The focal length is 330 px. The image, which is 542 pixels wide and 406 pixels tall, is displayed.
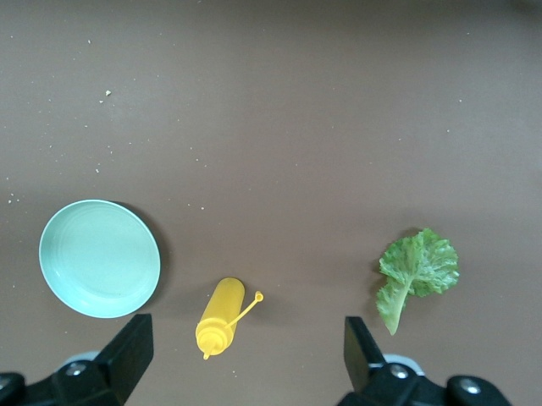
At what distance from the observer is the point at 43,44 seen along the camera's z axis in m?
0.494

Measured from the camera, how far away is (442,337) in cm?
54.6

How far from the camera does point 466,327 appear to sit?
541 mm

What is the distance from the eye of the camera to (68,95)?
1.655ft

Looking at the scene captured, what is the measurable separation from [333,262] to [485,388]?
0.443 m

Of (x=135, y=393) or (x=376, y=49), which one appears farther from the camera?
(x=135, y=393)

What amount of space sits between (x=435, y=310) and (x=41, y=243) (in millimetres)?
651

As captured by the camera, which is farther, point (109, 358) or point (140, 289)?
point (140, 289)

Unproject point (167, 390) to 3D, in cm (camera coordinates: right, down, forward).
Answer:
(-19.1, 33.6, 58.5)

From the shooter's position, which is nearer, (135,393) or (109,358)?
(109,358)

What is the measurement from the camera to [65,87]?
0.503 meters

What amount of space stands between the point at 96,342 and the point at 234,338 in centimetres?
24.8

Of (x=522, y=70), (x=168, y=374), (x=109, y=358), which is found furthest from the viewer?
(x=168, y=374)

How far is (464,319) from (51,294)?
705 mm

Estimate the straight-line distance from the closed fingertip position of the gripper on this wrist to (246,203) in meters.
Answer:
0.364

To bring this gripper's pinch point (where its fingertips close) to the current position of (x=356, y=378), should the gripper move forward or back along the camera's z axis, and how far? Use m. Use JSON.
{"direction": "back", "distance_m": 0.036}

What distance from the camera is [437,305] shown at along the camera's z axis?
53.7cm

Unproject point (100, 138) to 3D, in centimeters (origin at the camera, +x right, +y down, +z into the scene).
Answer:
(-27.3, -10.5, 51.4)

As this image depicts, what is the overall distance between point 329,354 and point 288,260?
18.5 centimetres

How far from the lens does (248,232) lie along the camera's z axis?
20.83 inches

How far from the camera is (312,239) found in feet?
1.728

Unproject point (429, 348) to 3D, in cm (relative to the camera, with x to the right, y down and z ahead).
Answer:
(26.5, 24.5, 55.1)

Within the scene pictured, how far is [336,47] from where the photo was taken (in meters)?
0.477

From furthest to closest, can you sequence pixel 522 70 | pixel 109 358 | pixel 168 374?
pixel 168 374 → pixel 522 70 → pixel 109 358

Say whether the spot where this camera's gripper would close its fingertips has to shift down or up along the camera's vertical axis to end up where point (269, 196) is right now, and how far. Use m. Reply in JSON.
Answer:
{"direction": "up", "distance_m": 0.072}

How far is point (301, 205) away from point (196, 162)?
17.7 cm

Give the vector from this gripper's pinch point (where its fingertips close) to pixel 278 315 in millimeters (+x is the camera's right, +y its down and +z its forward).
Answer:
(19, 127, 387)
